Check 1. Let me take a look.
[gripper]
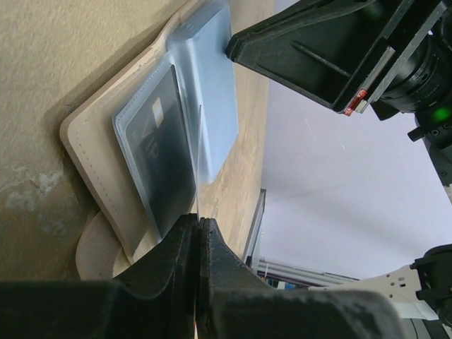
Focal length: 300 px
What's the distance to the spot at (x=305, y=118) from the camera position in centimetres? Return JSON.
{"value_cm": 64.3}
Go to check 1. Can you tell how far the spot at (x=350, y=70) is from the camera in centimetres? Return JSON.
{"value_cm": 20.5}
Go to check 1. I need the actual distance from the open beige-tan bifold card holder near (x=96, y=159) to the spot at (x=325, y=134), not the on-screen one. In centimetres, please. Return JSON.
{"value_cm": 61.5}
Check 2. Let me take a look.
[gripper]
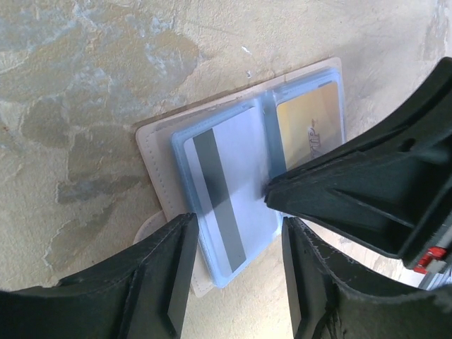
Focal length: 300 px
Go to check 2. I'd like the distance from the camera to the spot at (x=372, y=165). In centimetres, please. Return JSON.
{"value_cm": 14.8}
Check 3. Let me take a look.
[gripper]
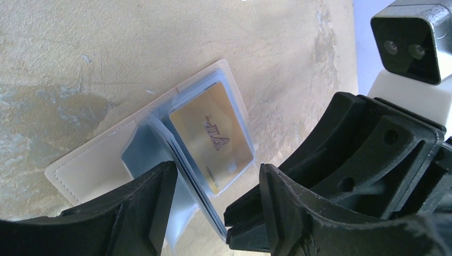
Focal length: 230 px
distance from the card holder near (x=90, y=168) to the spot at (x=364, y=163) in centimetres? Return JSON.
{"value_cm": 16.4}
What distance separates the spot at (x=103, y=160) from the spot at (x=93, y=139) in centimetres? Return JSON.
{"value_cm": 1.5}
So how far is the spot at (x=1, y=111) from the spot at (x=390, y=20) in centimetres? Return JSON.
{"value_cm": 21.5}
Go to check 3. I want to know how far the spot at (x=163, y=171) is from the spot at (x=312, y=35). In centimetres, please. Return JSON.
{"value_cm": 31.0}
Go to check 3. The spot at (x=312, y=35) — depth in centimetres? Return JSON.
{"value_cm": 33.5}
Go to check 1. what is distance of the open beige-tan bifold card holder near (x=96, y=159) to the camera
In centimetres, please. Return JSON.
{"value_cm": 10.0}
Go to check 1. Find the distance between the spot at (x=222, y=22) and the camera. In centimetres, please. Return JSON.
{"value_cm": 17.3}
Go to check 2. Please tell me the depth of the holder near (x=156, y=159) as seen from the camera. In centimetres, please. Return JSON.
{"value_cm": 14.7}
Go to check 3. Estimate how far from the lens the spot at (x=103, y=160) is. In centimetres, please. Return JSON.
{"value_cm": 15.1}
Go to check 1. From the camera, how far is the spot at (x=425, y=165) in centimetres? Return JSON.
{"value_cm": 63.8}
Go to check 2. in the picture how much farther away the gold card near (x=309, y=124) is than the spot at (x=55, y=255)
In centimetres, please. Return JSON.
{"value_cm": 5.9}
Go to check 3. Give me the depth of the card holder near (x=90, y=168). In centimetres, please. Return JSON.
{"value_cm": 14.6}
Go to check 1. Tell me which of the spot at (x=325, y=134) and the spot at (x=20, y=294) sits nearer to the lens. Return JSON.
{"value": "spot at (x=20, y=294)"}
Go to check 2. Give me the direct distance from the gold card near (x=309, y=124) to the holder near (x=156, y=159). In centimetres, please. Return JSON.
{"value_cm": 9.8}
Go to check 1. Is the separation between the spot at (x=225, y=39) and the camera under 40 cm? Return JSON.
{"value": true}
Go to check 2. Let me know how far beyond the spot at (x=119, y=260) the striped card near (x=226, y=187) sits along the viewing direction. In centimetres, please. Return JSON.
{"value_cm": 7.8}
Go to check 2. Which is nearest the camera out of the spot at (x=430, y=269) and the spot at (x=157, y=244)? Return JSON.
{"value": "spot at (x=157, y=244)"}
